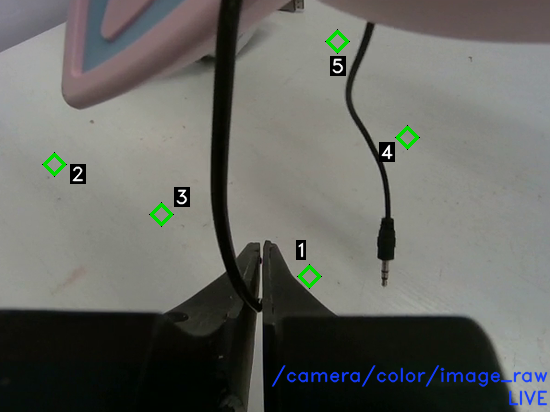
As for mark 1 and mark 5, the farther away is mark 5.
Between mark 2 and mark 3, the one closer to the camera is mark 3.
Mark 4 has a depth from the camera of 32.4 cm.
